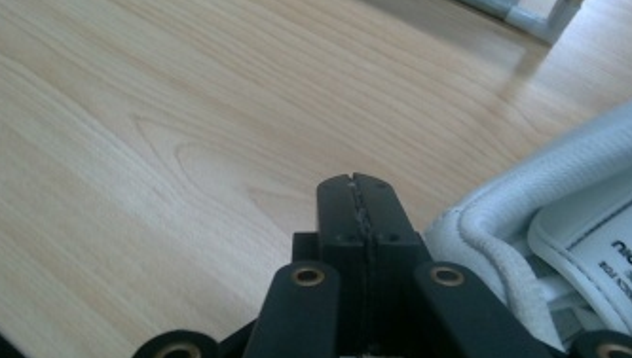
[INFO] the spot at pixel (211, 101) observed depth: 0.217 m
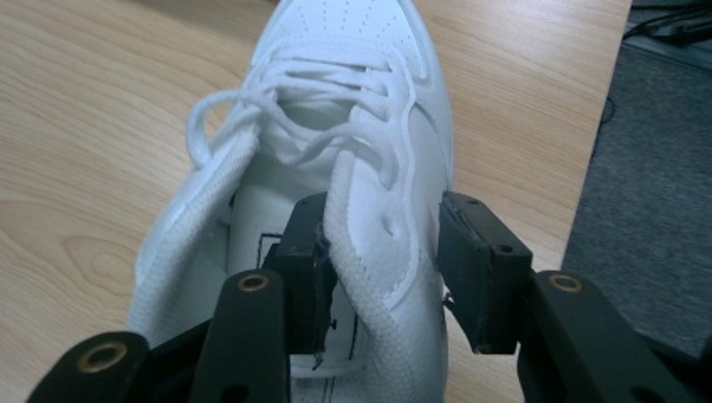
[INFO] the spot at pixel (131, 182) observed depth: 0.203 m
